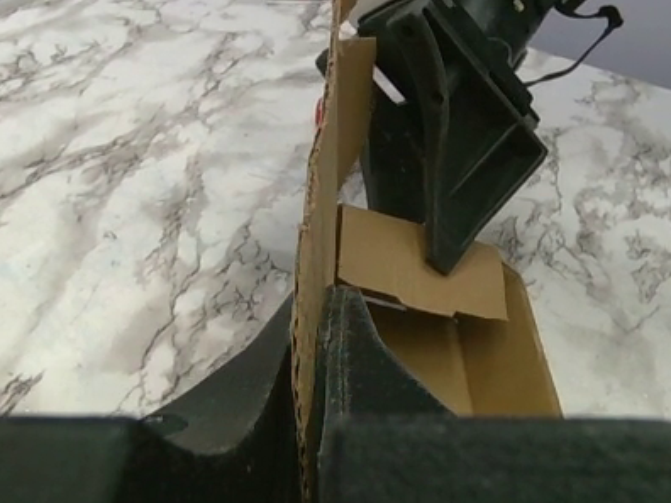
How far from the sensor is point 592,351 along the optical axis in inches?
14.54

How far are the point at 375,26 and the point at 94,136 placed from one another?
9.76 inches

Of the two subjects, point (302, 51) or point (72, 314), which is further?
point (302, 51)

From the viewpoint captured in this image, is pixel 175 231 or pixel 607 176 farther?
pixel 607 176

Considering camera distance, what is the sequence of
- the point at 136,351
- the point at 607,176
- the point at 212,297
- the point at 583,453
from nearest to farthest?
the point at 583,453 < the point at 136,351 < the point at 212,297 < the point at 607,176

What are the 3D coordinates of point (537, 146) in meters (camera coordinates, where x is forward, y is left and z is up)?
(0.318, -0.098, 0.051)

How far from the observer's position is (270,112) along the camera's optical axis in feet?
1.72

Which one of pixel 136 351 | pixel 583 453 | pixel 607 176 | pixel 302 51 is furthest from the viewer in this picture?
pixel 302 51

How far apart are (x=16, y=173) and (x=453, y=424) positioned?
18.00 inches

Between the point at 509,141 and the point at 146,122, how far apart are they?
0.947 feet

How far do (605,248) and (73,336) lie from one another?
33.2 cm

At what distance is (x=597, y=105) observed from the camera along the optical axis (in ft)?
1.95

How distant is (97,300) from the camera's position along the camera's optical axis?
0.36 meters

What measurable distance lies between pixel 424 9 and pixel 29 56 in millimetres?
398

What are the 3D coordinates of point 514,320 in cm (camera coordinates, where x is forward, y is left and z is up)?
(31.8, -8.6, -3.3)

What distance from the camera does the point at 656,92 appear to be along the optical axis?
2.068 ft

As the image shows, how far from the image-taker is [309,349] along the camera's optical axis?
105 millimetres

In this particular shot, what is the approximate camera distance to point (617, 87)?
0.63 m

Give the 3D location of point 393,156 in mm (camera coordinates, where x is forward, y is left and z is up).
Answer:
(357, -32, 51)

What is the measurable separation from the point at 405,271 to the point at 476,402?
7.1 cm

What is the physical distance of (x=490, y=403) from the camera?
1.004 feet

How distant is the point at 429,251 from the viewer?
308mm

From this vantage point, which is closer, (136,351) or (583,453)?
(583,453)
